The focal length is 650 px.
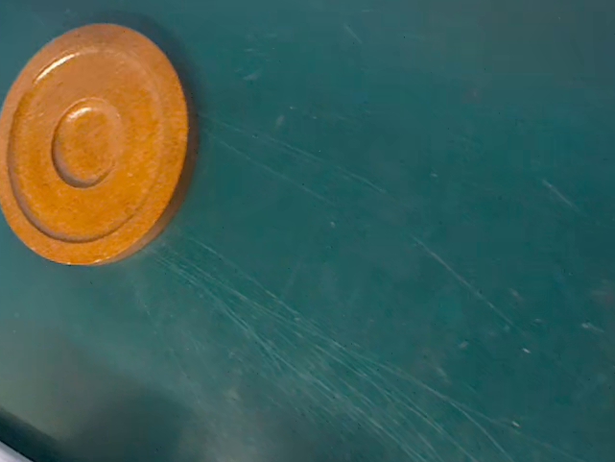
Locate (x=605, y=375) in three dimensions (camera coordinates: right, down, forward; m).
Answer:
(0.093, 0.043, 0.247)

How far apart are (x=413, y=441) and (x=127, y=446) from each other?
120 mm

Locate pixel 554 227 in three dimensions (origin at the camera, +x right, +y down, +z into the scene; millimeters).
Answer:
(82, -3, 254)

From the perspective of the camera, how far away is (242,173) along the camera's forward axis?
282 millimetres

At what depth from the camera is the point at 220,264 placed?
0.921ft

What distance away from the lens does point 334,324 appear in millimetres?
267

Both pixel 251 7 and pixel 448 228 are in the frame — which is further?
pixel 251 7

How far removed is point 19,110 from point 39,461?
0.160 metres

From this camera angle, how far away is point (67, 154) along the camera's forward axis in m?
0.296

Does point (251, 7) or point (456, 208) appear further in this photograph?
point (251, 7)

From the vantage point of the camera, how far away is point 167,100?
0.284m

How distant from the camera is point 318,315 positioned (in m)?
0.269

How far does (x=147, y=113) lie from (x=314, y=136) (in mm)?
76

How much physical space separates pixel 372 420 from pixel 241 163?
4.28 inches

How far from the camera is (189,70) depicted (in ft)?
0.960

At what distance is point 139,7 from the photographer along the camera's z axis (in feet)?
0.991

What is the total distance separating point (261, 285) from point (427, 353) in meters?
0.067

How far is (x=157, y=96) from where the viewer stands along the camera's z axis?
0.935 ft

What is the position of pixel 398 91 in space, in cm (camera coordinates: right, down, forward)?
(3.3, -5.3, 27.0)

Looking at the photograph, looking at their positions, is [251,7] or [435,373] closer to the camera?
[435,373]

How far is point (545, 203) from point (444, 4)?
8.1 cm
